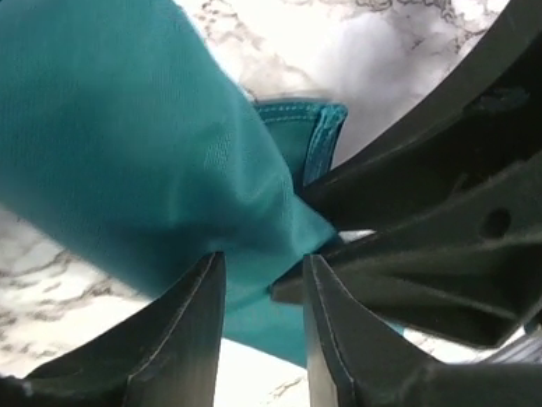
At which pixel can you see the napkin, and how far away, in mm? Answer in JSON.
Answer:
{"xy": [101, 133], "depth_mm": 118}

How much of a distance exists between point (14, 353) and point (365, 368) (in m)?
0.127

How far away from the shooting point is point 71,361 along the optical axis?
0.078m

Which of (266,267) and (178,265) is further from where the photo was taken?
(266,267)

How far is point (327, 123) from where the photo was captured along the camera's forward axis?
203 mm

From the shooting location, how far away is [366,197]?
191 mm

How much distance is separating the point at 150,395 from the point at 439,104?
0.134m

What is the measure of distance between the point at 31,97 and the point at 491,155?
0.448ft

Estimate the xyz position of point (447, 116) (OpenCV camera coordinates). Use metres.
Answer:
(0.054, -0.027, 0.166)

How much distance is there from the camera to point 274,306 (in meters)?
0.198

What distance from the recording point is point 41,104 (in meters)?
0.110

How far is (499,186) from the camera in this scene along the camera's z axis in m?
0.145

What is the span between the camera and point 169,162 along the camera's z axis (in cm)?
12.9

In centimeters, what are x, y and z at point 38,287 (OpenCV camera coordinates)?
(-6.6, 2.4, 15.7)

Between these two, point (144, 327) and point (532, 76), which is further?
point (532, 76)

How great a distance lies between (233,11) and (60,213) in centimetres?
7.5

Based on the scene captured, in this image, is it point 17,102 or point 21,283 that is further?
point 21,283

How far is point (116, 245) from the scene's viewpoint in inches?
5.37
